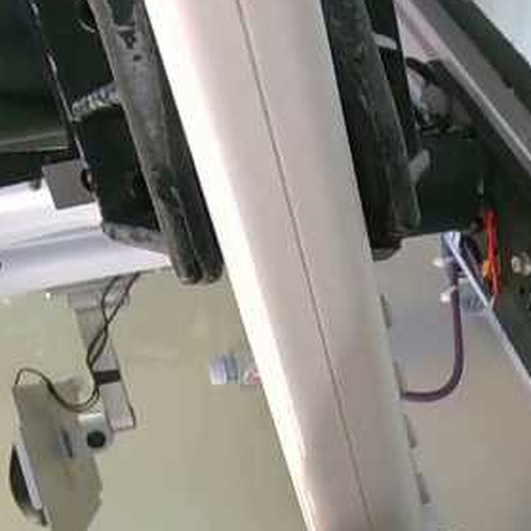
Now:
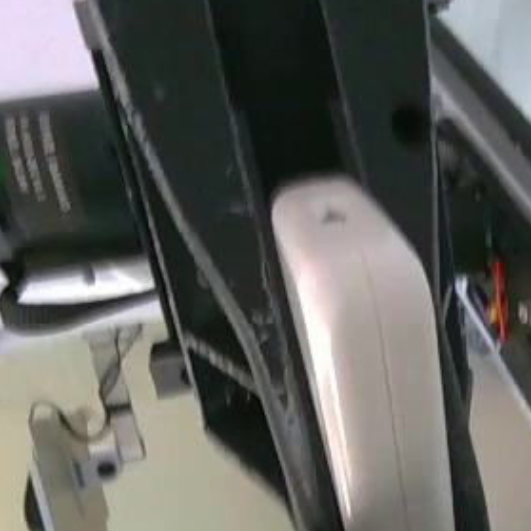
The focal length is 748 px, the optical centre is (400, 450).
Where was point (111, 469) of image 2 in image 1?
[101, 438]
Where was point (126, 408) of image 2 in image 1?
[115, 375]
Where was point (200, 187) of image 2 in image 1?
moved
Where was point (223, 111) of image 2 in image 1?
out of view
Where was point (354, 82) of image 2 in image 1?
out of view
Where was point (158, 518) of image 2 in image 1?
[155, 493]
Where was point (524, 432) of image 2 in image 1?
[518, 392]
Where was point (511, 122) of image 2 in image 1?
[503, 62]
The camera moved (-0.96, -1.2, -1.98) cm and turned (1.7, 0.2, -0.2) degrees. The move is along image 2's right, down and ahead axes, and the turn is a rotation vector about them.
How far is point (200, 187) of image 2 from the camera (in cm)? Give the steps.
Same point in image 1: it moved, so can't triangulate
Depth by eye: about 13.8 cm
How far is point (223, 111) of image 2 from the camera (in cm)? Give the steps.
Same point in image 1: out of view, so can't triangulate
Depth by eye: about 14.1 cm
